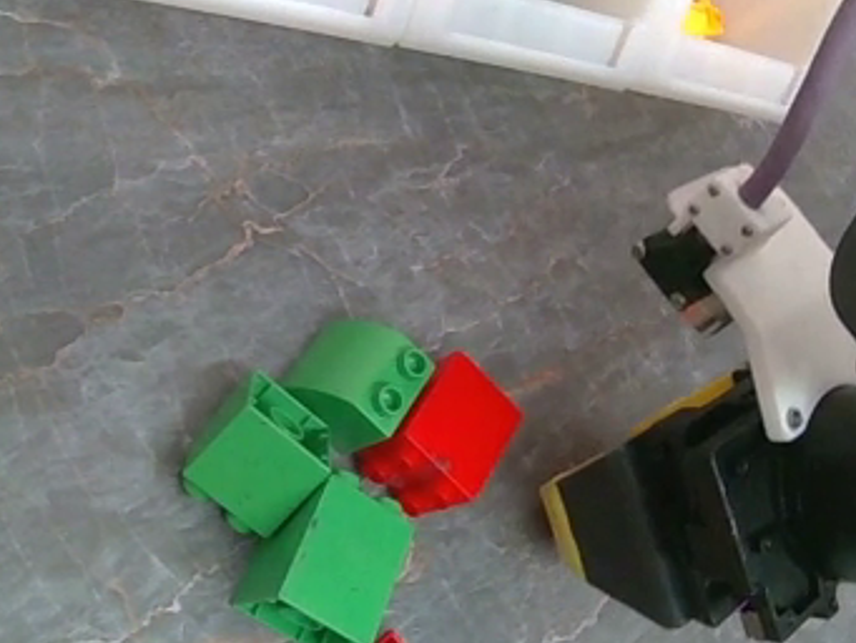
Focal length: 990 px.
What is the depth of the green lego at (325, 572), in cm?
29.5
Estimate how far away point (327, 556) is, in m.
0.272
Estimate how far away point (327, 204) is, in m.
0.353
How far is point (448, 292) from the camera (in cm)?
37.0
